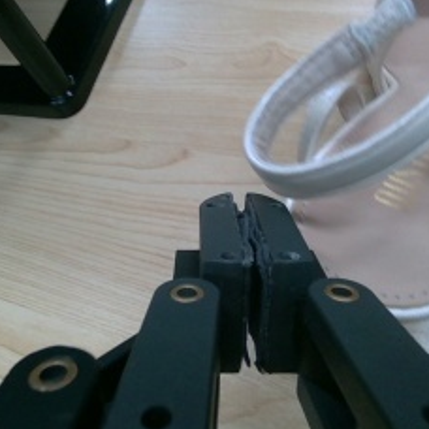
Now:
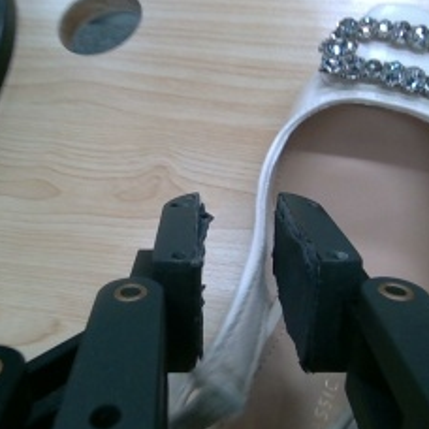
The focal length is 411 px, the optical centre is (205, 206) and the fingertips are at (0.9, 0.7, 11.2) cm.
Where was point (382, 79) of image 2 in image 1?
out of view
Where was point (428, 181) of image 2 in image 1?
out of view
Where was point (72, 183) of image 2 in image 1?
[195, 57]
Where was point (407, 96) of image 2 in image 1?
out of view
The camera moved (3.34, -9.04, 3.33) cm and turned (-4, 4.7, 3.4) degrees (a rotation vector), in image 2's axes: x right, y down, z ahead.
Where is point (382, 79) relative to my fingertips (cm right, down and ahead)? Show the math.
In image 1: out of view, so can't triangulate
Depth by eye ≈ 13.0 cm
Right of the camera = (x - centre x) * depth / focal length = (382 - 205) * 13.0 / 411 = 5.6 cm
Down from the camera = (y - centre y) * depth / focal length = (79 - 206) * 13.0 / 411 = -4.0 cm
Offset = (right, down, depth) - fingertips = (5.6, -4.0, 13.0) - (0.9, 0.7, 11.2) = (4.7, -4.7, 1.8) cm
Would closing now pinch that exact spot? no
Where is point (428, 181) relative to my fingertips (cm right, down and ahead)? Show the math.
In image 1: out of view, so can't triangulate
Depth by eye ≈ 14.6 cm
Right of the camera = (x - centre x) * depth / focal length = (428 - 205) * 14.6 / 411 = 7.9 cm
Down from the camera = (y - centre y) * depth / focal length = (181 - 206) * 14.6 / 411 = -0.9 cm
Offset = (right, down, depth) - fingertips = (7.9, -0.9, 14.6) - (0.9, 0.7, 11.2) = (7.0, -1.6, 3.4) cm
Would closing now pinch that exact spot? no
